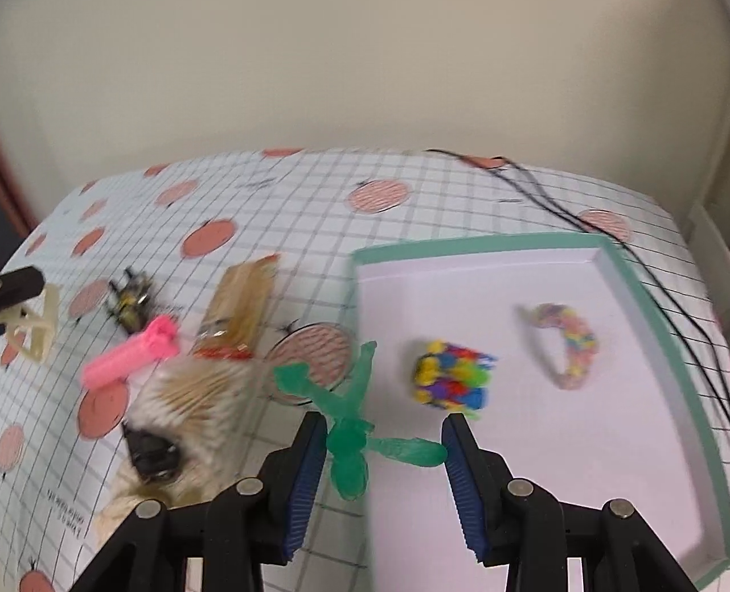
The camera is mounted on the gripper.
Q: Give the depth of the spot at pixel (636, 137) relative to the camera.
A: Approximately 343 millimetres.
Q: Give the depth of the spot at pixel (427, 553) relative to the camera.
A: Approximately 148 millimetres.
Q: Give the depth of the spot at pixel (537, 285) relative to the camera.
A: Approximately 262 millimetres.
